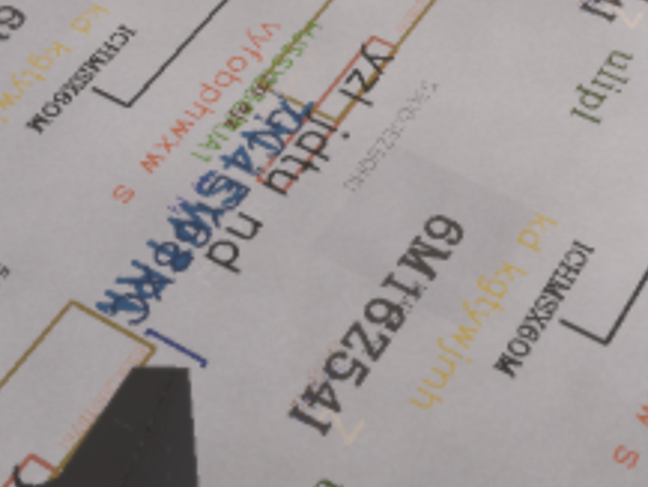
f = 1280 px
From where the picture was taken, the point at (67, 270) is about one hundred ninety-nine millimetres away.
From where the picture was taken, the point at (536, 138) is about two hundred three millimetres away.
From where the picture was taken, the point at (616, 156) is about two hundred millimetres away.
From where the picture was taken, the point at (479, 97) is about two hundred nine millimetres away.
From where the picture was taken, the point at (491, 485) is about one hundred seventy-three millimetres away.
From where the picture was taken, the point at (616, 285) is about one hundred eighty-seven millimetres away.
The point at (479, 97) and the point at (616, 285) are forty-one millimetres apart.
